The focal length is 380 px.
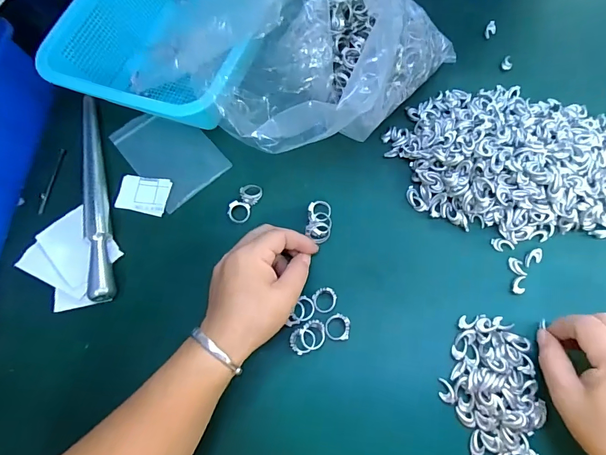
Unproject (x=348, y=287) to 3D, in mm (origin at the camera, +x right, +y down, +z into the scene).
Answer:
(45, 56, 359)

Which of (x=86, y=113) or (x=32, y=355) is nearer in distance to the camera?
(x=32, y=355)

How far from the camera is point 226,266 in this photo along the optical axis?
1.059ft

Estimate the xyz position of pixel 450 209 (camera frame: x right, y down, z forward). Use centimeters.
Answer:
(14.6, -1.7, 35.7)

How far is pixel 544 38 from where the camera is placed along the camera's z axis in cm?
40.9

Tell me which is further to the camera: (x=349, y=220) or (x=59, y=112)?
(x=59, y=112)

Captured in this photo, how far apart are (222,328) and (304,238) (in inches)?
4.01

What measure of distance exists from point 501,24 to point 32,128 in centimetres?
54.3

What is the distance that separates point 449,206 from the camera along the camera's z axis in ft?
1.175

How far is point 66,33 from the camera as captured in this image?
0.416 meters

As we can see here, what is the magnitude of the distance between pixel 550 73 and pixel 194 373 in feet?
1.529

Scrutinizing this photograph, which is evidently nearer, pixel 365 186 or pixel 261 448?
pixel 261 448

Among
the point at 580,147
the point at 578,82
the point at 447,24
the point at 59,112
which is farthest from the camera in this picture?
the point at 59,112

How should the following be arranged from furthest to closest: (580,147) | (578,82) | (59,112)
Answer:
(59,112), (578,82), (580,147)

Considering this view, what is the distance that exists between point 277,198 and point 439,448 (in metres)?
0.267

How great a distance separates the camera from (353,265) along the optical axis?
0.365 meters

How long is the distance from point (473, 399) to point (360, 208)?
197mm

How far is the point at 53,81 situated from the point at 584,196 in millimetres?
511

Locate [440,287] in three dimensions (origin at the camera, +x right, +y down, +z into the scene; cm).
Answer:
(13.0, 5.5, 34.3)

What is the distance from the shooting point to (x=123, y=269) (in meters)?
0.405

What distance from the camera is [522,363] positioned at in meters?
0.304

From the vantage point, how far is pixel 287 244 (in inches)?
13.48

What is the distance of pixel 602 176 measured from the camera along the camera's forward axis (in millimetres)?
323
